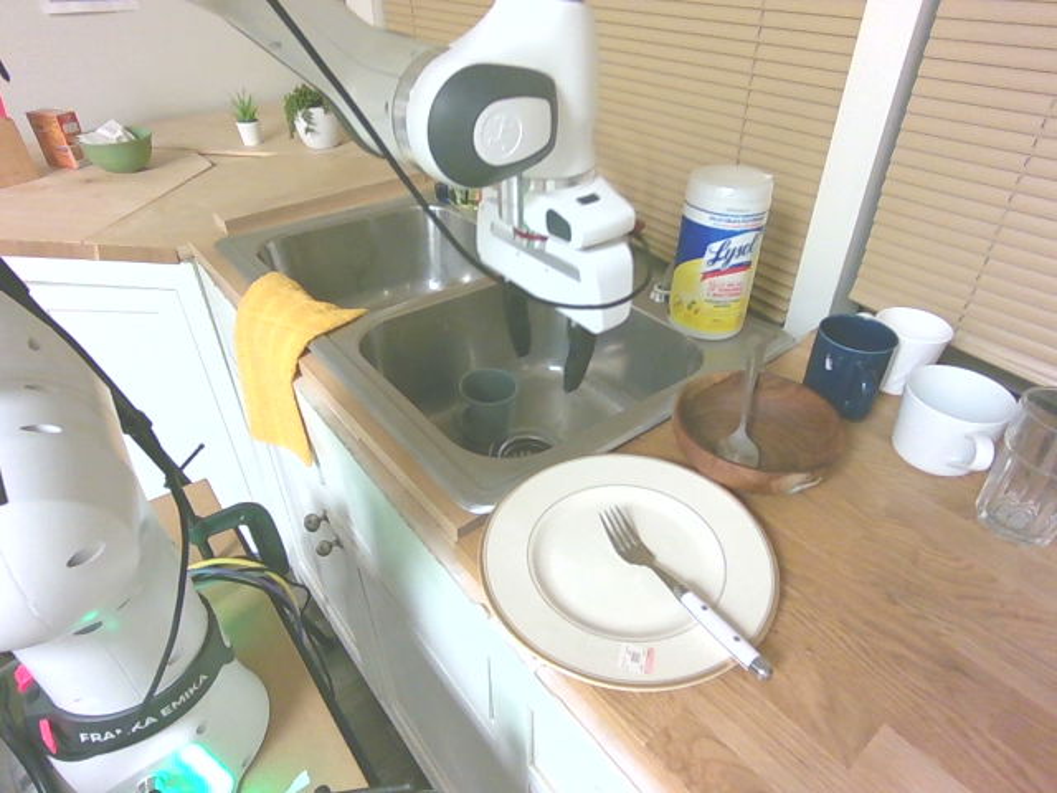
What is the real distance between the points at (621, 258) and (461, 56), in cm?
19.8
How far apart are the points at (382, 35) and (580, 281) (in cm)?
24.6
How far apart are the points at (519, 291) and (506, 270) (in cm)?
2.9
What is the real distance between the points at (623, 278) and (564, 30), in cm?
19.1
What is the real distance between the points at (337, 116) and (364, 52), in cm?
5.7
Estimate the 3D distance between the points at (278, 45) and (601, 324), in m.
0.32
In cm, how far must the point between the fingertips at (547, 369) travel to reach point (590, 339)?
8.6
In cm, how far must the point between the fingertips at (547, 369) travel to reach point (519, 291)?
8.8
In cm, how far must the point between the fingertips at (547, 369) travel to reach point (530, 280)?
11.1
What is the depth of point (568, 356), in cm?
63.3
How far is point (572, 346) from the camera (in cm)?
62.1
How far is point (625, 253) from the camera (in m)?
0.55
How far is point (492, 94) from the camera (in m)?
0.44
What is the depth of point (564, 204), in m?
0.53
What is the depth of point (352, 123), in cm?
51.7
